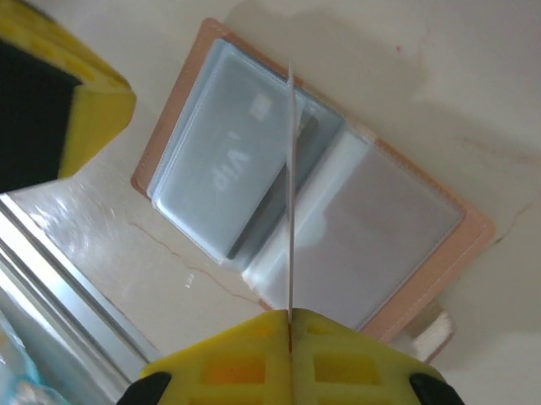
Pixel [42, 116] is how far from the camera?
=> Looks like 11.5 cm.
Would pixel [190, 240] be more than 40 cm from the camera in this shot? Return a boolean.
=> false
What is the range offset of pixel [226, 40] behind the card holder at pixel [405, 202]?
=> Around 2.6 cm, I think.
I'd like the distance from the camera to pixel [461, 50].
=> I'd say 14.6 cm.
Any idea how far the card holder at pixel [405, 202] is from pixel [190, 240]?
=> My estimate is 12.6 cm.
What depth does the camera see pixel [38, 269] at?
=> About 29.9 cm.
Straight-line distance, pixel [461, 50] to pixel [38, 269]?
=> Estimated: 31.3 cm.
